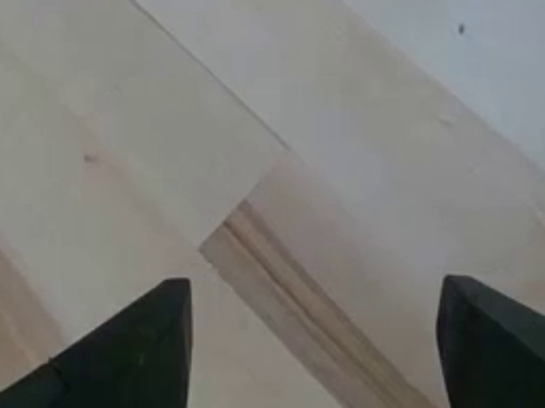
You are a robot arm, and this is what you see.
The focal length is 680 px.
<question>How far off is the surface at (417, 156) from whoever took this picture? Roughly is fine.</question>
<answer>0.21 m.</answer>
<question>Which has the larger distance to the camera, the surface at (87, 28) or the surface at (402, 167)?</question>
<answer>The surface at (87, 28).</answer>
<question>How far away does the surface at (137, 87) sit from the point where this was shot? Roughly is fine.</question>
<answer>0.24 m.</answer>
